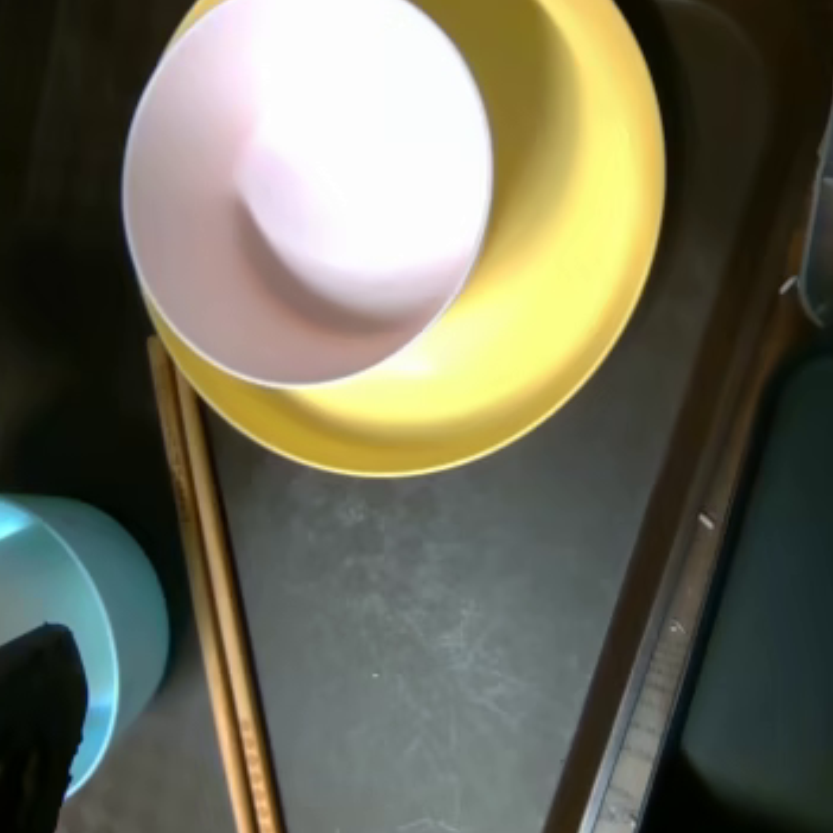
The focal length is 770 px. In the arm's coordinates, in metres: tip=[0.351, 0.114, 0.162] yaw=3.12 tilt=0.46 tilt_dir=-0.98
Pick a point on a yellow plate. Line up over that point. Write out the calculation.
Yellow plate: at (468, 390)
Going straight down, the gripper lands at: (594, 490)
Offset right in the image ≈ -0.043 m
Offset up in the image ≈ 0.033 m
Image right, in the arm's axes = (cos(yaw), sin(yaw)) = (cos(3.12), sin(3.12)) = (-1.000, 0.022)
Image up, in the arm's axes = (-sin(yaw), cos(yaw)) = (-0.022, -1.000)
Move = offset right · image right + offset up · image up = -0.043 · (-1.000, 0.022) + 0.033 · (-0.022, -1.000) = (0.042, -0.034) m
Goal = tip + move = (0.351, 0.114) + (0.042, -0.034) = (0.393, 0.080) m
Length of the move = √(0.042² + (-0.034)²) = 0.054 m
Lined up already (within 0.02 m)? 0.054 ≥ 0.02, so no
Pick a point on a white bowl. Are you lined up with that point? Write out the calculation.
White bowl: at (309, 136)
Going straight down, the gripper lands at: (594, 490)
Offset right in the image ≈ -0.096 m
Offset up in the image ≈ 0.119 m
Image right, in the arm's axes = (cos(yaw), sin(yaw)) = (cos(3.12), sin(3.12)) = (-1.000, 0.022)
Image up, in the arm's axes = (-sin(yaw), cos(yaw)) = (-0.022, -1.000)
Move = offset right · image right + offset up · image up = -0.096 · (-1.000, 0.022) + 0.119 · (-0.022, -1.000) = (0.093, -0.121) m
Goal = tip + move = (0.351, 0.114) + (0.093, -0.121) = (0.444, -0.007) m
Length of the move = √(0.093² + (-0.121)²) = 0.153 m
Lined up (within 0.02 m)? 0.153 ≥ 0.02, so no
